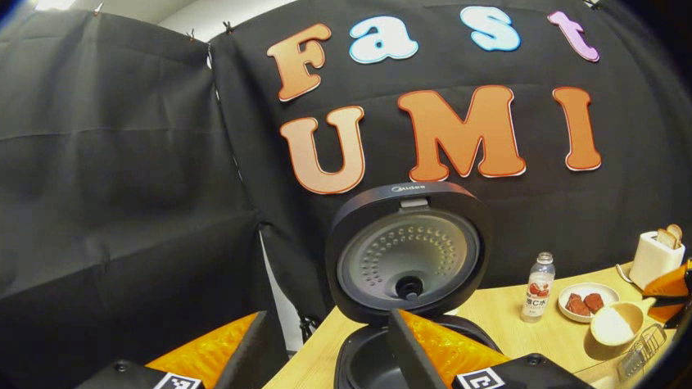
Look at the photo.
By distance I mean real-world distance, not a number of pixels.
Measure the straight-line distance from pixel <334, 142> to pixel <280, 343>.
roughly 111.8 cm

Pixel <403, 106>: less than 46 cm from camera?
No

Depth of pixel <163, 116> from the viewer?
71.4 cm from the camera.

